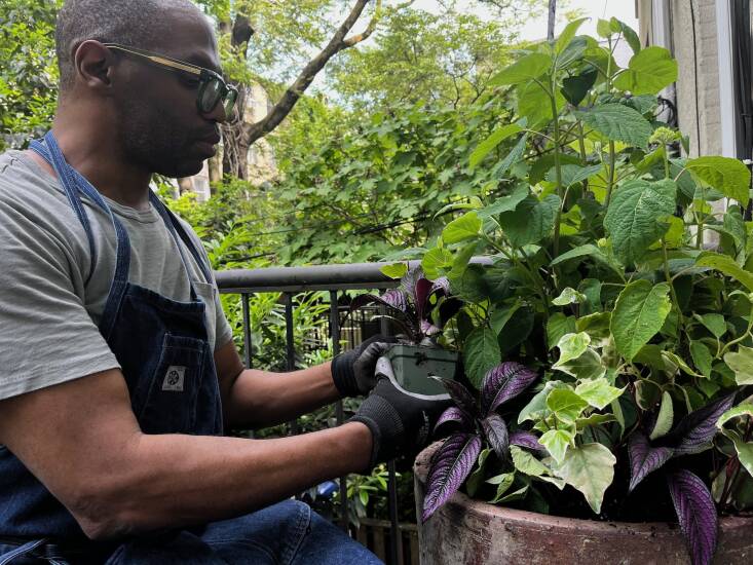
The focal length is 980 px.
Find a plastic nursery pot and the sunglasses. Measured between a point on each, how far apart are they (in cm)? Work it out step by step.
Plastic nursery pot: pixel (421, 368), depth ≈ 93.4 cm
Sunglasses: pixel (204, 76), depth ≈ 101.0 cm
Difference in the image plane ≈ 36.8 cm
Depth difference = 101.0 - 93.4 = 7.6 cm
Straight-line distance = √(difference in the image plane² + depth difference²) = √(36.8² + 7.6²) = 37.6 cm
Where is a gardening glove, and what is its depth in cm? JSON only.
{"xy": [398, 421], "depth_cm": 88.3}
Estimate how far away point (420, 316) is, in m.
0.935
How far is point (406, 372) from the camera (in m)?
0.943
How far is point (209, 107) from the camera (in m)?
1.021
